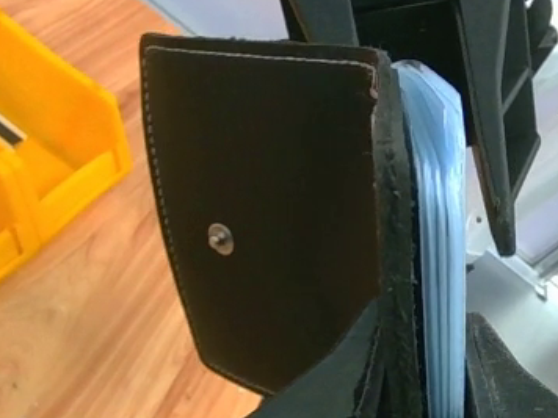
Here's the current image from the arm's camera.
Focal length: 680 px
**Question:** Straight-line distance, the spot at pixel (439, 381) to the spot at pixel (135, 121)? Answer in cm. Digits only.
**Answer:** 64

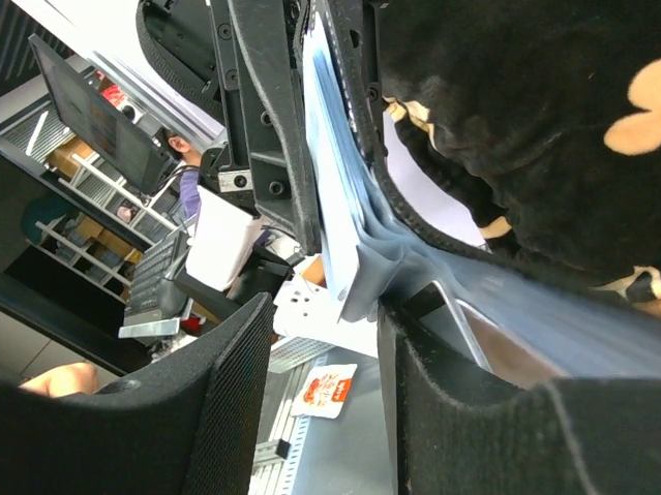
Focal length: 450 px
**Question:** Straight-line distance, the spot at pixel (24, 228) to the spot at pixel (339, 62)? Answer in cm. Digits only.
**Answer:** 521

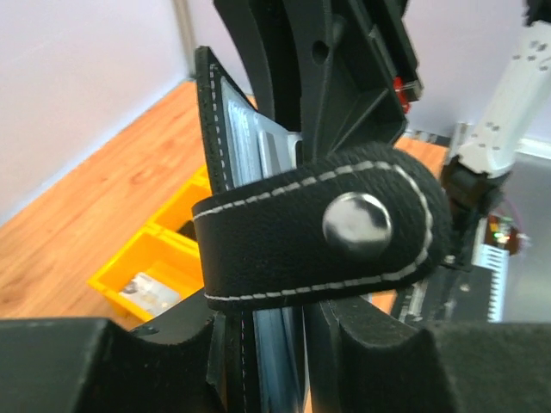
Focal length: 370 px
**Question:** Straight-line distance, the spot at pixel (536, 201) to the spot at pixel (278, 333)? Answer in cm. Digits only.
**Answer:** 76

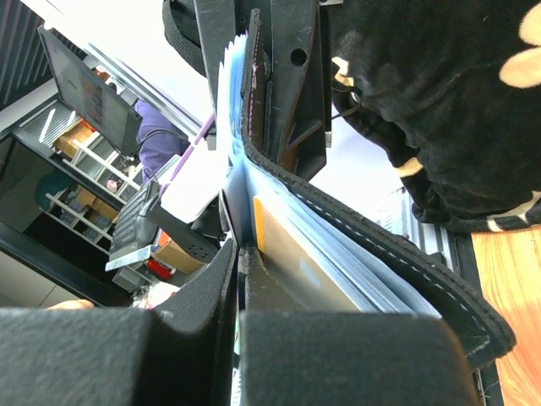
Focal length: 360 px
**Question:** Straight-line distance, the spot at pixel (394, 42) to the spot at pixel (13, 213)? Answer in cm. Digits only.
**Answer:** 478

